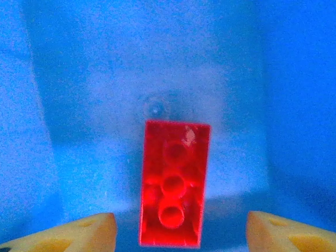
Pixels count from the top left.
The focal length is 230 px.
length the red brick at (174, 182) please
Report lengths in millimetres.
I'd guess 65 millimetres.

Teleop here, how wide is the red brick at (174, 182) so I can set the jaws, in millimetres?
Roughly 33 millimetres.

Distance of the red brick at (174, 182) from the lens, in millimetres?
Around 119 millimetres.

